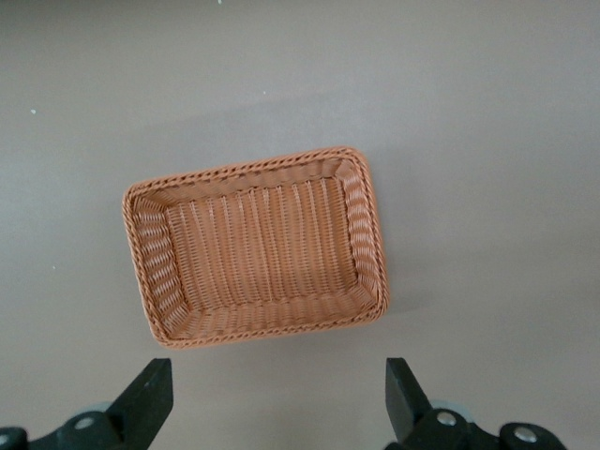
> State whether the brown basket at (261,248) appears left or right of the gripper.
Left
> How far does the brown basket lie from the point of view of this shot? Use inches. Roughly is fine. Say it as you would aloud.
Twenty-two inches
